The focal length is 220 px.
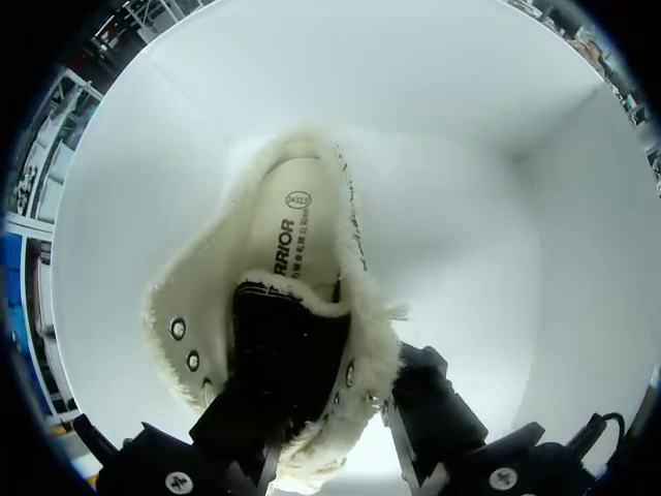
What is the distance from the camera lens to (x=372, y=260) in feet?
0.484

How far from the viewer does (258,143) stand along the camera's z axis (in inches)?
6.41

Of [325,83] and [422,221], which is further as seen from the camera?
[422,221]

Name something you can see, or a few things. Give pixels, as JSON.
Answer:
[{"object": "shoe", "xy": [298, 269]}]

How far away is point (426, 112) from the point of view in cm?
13.0

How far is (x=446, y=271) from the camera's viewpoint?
0.142 m

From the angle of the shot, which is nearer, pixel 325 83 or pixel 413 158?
pixel 325 83

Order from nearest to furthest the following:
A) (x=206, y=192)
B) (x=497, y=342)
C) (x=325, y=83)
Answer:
1. (x=325, y=83)
2. (x=497, y=342)
3. (x=206, y=192)

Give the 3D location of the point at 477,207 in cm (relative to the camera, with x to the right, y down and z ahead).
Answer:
(11.2, -3.8, 14.5)

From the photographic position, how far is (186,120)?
115 mm

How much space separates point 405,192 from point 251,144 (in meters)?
0.136

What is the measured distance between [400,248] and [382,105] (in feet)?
0.347

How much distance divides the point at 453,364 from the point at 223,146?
0.267 m

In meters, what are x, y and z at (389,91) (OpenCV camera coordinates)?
(0.036, -0.110, 0.114)

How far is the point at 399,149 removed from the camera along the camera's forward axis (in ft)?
0.507

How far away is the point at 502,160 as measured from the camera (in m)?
0.149

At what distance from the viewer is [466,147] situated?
15.1 cm

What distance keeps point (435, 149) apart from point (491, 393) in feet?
0.711
